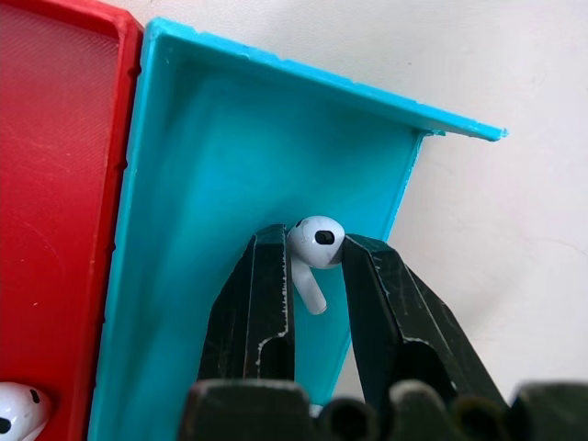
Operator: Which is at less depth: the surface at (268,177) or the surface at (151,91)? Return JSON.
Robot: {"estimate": "surface at (151,91)"}
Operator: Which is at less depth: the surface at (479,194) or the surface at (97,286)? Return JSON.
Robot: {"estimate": "surface at (97,286)"}
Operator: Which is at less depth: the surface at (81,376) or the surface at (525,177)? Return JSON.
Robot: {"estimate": "surface at (81,376)"}
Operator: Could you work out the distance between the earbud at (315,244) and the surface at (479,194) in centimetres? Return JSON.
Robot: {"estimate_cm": 7.1}
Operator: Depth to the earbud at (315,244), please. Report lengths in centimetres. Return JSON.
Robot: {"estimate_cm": 9.6}
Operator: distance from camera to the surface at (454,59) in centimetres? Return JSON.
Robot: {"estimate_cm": 11.4}
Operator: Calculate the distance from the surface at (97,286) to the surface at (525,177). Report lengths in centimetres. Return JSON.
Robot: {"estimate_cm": 14.2}
